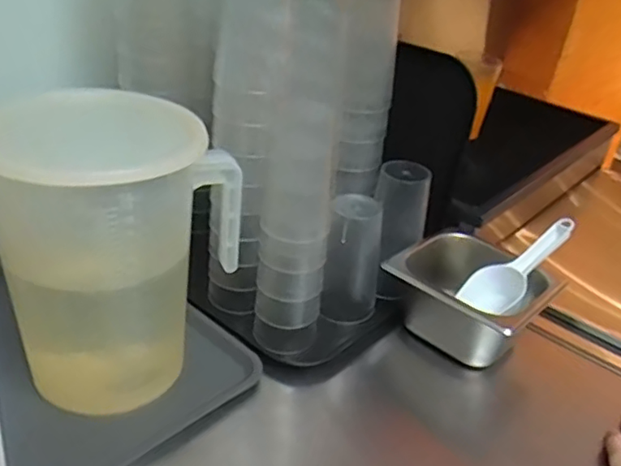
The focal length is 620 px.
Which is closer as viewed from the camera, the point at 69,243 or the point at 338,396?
the point at 69,243

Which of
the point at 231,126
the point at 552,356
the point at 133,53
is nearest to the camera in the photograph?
the point at 231,126

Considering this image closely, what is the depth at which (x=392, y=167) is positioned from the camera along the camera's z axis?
2.537 ft

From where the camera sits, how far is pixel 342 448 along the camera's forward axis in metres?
0.86

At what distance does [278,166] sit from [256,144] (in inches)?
1.35

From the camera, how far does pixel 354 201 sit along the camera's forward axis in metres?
0.73

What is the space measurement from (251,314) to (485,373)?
0.30m

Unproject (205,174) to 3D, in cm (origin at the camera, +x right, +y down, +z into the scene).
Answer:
(-10.3, -5.7, 61.1)

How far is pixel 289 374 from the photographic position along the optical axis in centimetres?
70.0

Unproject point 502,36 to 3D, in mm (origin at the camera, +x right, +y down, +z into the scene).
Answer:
(397, -404, 1281)

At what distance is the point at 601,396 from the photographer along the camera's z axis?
776 mm

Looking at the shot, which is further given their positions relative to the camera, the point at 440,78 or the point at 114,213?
the point at 440,78

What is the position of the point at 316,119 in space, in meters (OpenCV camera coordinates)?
(0.006, -0.111, 0.609)

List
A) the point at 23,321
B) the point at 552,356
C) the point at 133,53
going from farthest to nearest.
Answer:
the point at 552,356, the point at 133,53, the point at 23,321

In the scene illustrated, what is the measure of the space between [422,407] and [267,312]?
25.0 cm

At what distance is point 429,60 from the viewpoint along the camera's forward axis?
2.351 feet

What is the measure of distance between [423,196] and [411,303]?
138 millimetres

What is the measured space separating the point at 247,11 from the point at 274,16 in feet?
0.09

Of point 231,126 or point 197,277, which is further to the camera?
point 197,277

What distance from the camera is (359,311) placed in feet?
2.57

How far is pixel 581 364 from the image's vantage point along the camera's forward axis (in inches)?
30.91

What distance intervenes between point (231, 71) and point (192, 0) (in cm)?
15.9

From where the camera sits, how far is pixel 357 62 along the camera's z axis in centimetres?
70.3
